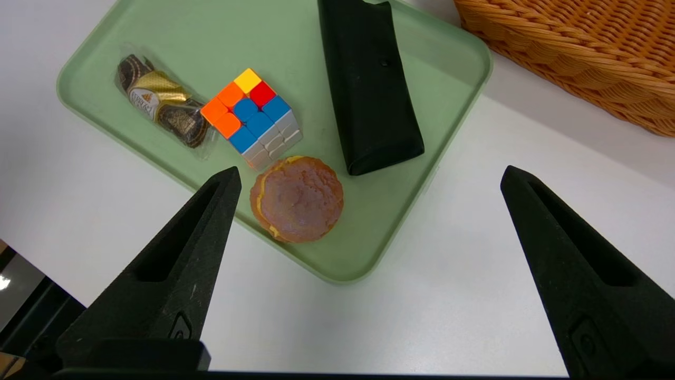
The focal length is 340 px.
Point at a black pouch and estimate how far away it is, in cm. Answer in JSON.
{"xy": [378, 128], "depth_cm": 28.9}
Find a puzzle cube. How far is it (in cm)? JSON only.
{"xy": [249, 114], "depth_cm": 27.8}
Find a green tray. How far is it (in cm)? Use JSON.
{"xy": [212, 37], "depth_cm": 36.1}
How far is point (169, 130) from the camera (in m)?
0.316
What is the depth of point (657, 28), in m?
0.322
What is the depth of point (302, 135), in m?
0.329
